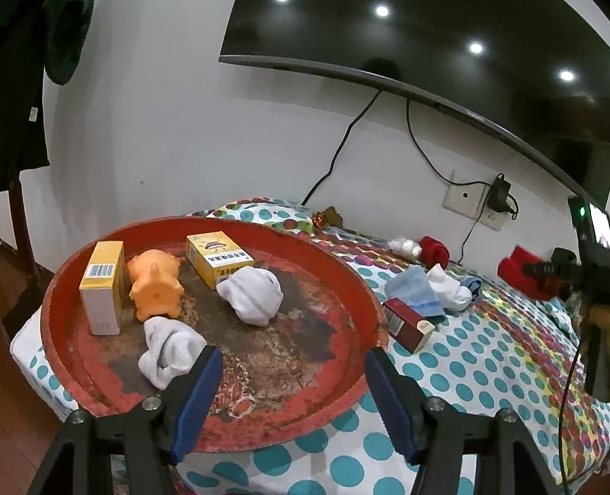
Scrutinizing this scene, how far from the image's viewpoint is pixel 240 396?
0.171 metres

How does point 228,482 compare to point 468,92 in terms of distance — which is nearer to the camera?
point 228,482

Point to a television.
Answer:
(429, 61)

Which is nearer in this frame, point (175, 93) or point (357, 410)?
point (357, 410)

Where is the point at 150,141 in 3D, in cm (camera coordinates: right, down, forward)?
(-39.8, -29.2, 58.9)

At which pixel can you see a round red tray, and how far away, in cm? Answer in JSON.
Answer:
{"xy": [341, 408], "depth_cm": 14.0}

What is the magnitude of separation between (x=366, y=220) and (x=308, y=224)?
158mm

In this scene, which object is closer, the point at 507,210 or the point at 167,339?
the point at 167,339

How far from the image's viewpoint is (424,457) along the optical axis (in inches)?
2.01

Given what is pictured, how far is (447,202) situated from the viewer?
533mm

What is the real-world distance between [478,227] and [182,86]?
777 mm

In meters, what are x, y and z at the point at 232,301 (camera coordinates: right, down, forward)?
(-0.065, 0.048, 0.234)

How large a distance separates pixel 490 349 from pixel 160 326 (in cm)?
39.5

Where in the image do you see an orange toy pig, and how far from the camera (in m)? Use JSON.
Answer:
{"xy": [155, 287], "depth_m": 0.204}

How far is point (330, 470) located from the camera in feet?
0.430

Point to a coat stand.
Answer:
(20, 224)

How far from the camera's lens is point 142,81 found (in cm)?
52.6

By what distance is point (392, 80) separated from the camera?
383mm

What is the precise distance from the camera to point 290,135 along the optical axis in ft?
1.784

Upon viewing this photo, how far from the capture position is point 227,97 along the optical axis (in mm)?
528

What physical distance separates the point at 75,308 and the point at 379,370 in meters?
0.268
